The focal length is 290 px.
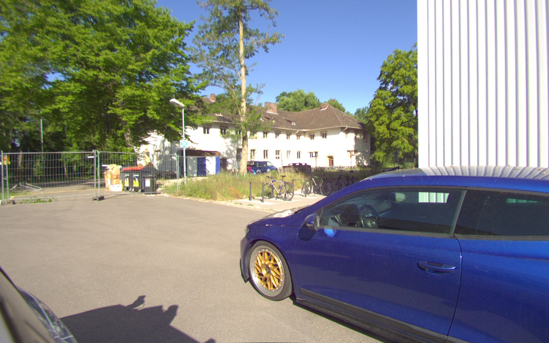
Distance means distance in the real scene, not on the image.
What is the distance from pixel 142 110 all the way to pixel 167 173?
19.7 m

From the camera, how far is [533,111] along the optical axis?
5.03m

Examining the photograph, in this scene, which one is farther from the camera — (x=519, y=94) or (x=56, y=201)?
(x=56, y=201)

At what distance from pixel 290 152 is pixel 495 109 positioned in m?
45.6

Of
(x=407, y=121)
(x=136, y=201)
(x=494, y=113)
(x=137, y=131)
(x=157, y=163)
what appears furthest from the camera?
(x=407, y=121)

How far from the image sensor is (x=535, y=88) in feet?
16.3

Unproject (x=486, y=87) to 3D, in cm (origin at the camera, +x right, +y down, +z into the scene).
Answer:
(416, -156, 550)

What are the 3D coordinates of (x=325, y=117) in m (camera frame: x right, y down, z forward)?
(10.35, -9.55, 53.00)

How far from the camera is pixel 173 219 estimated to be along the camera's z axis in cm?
816

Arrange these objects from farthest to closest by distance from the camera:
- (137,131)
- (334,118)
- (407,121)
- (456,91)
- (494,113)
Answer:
(334,118) → (407,121) → (137,131) → (456,91) → (494,113)

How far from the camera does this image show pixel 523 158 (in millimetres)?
5139

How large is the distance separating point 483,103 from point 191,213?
8.13 m

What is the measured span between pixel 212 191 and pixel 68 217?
5035mm

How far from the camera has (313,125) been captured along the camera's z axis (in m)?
53.4

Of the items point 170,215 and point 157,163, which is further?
point 157,163

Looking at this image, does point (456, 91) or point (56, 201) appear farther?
point (56, 201)

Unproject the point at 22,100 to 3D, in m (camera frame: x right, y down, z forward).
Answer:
(-14.20, -3.92, 16.34)

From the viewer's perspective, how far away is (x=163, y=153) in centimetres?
3602

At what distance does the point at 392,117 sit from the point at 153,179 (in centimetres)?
3907

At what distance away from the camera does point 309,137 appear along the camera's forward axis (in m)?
52.6

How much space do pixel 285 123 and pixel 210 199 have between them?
1704 inches

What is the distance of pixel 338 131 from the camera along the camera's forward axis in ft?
158

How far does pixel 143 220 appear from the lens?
8.14 m
